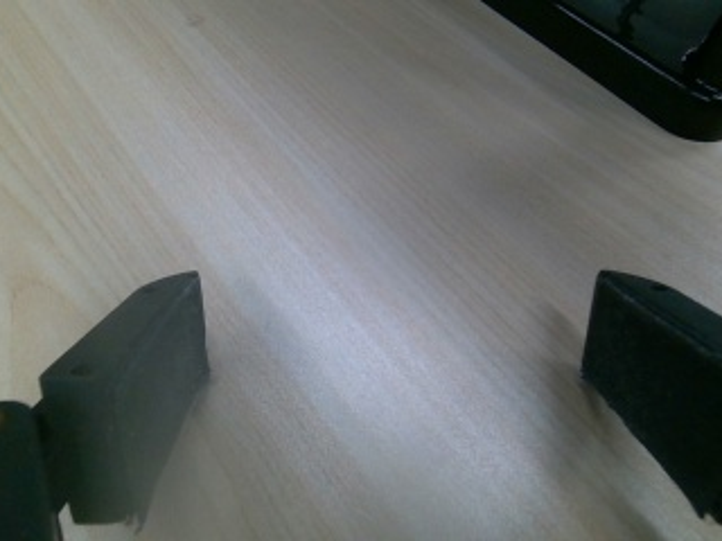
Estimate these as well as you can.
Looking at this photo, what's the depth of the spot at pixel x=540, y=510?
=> I'd say 90mm.
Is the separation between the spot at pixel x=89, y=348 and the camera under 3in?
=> Yep.
